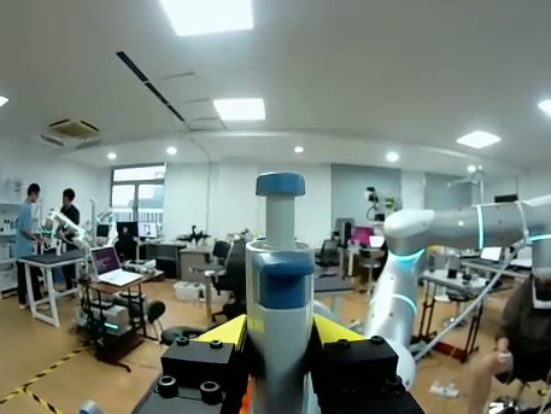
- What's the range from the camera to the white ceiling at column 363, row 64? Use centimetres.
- 199.2 cm
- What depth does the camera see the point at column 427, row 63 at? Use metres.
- 1.746 m
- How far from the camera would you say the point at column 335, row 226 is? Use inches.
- 211.5 in
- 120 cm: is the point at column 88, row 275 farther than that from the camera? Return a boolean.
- true
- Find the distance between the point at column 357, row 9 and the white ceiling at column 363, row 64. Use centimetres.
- 74.6 cm
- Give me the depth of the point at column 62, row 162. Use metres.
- 3.766 m
